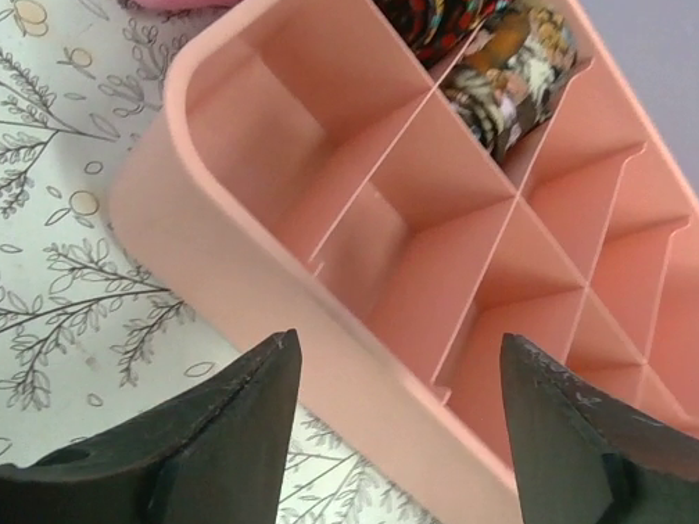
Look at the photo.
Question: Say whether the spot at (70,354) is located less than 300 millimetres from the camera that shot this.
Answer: yes

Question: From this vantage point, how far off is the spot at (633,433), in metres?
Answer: 0.080 metres

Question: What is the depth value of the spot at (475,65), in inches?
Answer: 10.0 inches

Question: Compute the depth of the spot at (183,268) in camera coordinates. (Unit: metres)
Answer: 0.194 metres

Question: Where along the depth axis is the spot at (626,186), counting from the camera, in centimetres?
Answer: 34.9 centimetres

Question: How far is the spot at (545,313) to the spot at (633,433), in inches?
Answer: 8.1 inches

